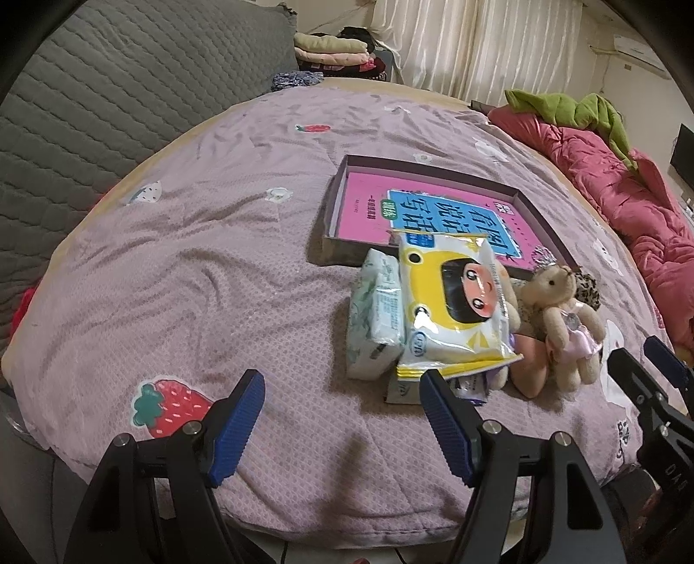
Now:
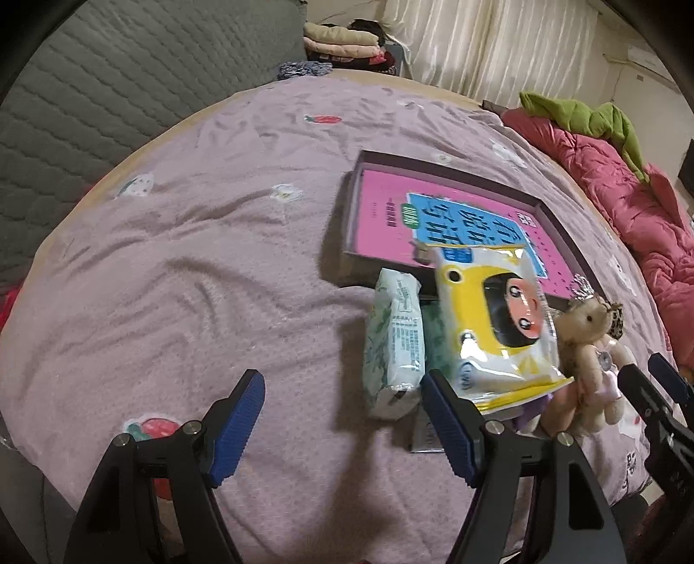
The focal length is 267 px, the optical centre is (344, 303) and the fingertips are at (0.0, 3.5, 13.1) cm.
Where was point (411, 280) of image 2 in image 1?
[393, 259]
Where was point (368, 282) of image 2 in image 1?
[348, 261]
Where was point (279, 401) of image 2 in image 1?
[271, 357]
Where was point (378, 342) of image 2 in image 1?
[363, 307]
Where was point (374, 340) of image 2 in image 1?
[359, 306]
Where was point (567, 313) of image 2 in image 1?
[531, 281]
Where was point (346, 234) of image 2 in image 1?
[329, 225]
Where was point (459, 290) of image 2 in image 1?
[418, 270]
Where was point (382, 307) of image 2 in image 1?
[369, 280]
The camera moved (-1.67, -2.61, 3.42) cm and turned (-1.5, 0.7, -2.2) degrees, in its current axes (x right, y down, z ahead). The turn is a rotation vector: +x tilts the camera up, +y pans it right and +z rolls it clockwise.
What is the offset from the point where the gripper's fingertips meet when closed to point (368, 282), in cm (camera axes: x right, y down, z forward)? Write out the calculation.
In image 1: (348, 261)
Lens distortion: small
Corrected for the turn = (348, 261) rotated by (1.5, -0.7, 2.2) degrees = (346, 254)
Parallax in y = 254 − 282 = -28 px
Pixels from centre = 254 − 303 = -49 px
Depth = (focal length × move down − pixels from centre × move ahead) / parallax = (267 × (-2.61) − (-49) × 3.42) / (-28) = (-696.87 − (-167.58)) / (-28) = -529.29 / (-28) = 18.9 cm
Right of the camera = (x − centre x) × depth / focal length = (368 − 344) × 18.9 / 267 = 1.7 cm
Down from the camera = (y − centre y) × depth / focal length = (282 − 303) × 18.9 / 267 = -1.5 cm
Offset = (right, down, depth) − fingertips = (1.7, -1.5, 18.9) − (0.0, 3.5, 13.1) = (1.7, -5.0, 5.8) cm
Would closing now pinch that exact spot? no
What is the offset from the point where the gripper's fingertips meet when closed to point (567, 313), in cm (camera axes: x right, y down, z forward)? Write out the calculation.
In image 1: (531, 281)
Lens distortion: too large to triangulate
Depth by eye ≈ 15.7 cm
Right of the camera ≈ 17.7 cm
Down from the camera ≈ 0.8 cm
Offset = (right, down, depth) − fingertips = (17.7, 0.8, 15.7) − (0.0, 3.5, 13.1) = (17.7, -2.7, 2.6) cm
Would closing now pinch that exact spot? no
